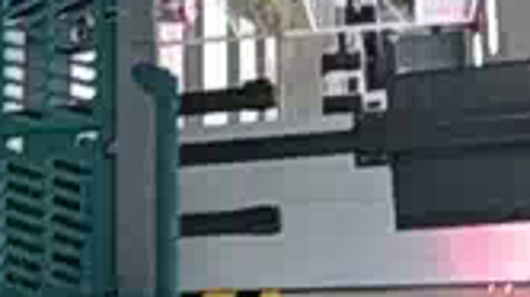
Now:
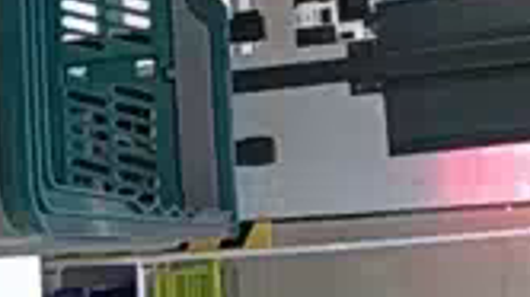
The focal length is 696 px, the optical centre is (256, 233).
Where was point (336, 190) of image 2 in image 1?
[347, 261]
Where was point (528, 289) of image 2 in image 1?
out of view
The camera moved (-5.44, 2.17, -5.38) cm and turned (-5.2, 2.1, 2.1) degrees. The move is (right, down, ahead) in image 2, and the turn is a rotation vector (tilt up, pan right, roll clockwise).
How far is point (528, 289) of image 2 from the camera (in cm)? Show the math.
In image 1: out of view, so can't triangulate
Depth ≈ 205.5 cm
